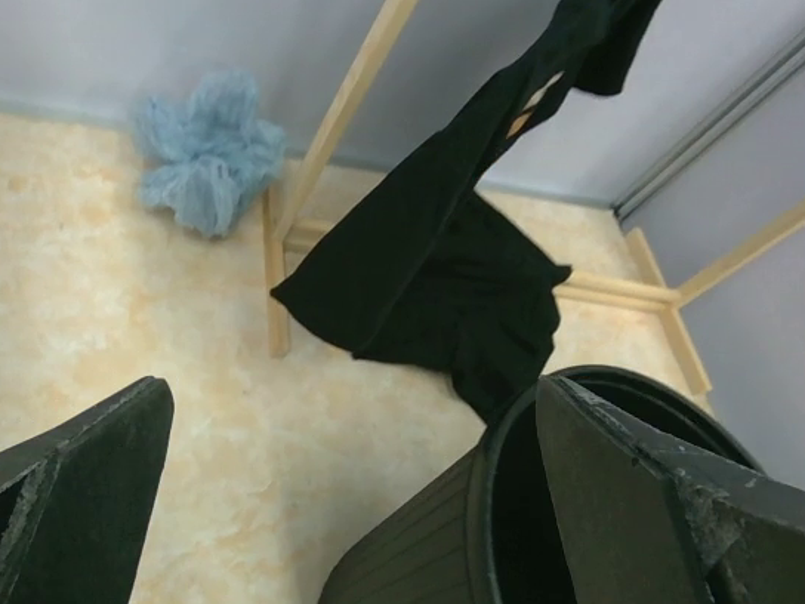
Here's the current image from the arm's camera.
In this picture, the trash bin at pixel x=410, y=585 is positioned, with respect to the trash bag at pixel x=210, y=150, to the right.
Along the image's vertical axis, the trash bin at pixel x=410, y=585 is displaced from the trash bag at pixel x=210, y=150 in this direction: down.
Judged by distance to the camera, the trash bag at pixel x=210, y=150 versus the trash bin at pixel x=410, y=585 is farther.
